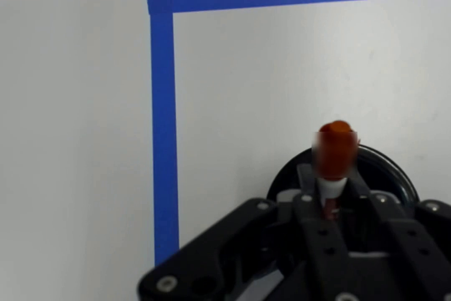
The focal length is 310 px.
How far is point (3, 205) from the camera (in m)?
0.304
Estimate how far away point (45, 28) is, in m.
0.324
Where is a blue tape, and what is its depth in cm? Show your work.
Position in the image: (162, 36)
Edge pixels: (153, 139), (176, 138)
Span in the image = √((176 - 153)² + (139 - 138)²) = 23 px
True span ≈ 2.3 cm
Distance = focal length × true span / span in the image = 310 × 2.3 / 23 = 31.0 cm
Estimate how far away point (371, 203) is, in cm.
12.5
